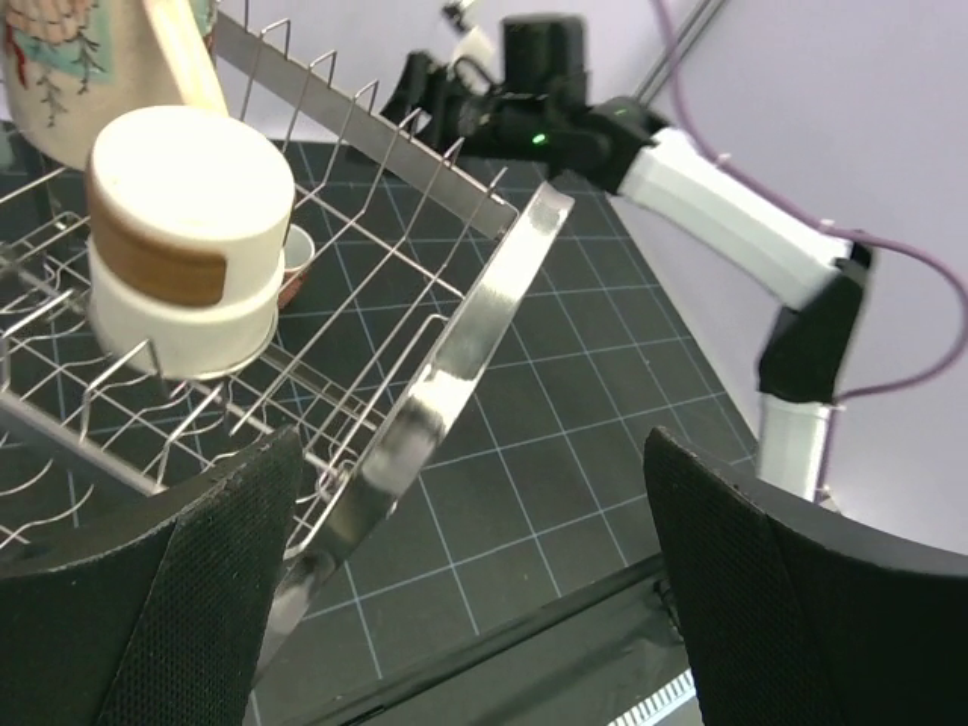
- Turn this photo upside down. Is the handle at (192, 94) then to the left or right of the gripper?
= right
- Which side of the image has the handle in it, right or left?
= left
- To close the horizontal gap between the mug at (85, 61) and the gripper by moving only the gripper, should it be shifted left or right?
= left
